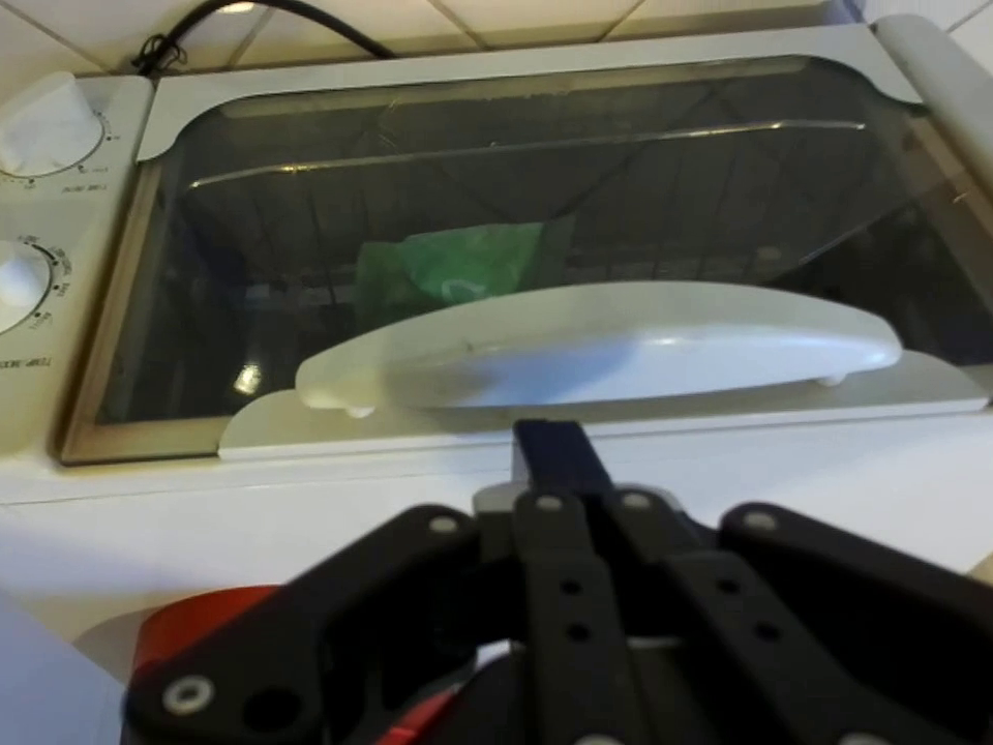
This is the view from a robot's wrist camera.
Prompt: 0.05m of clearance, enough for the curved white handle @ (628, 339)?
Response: yes

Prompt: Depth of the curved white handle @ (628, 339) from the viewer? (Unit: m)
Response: about 0.168m

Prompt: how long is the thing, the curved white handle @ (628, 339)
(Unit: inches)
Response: about 5.6in

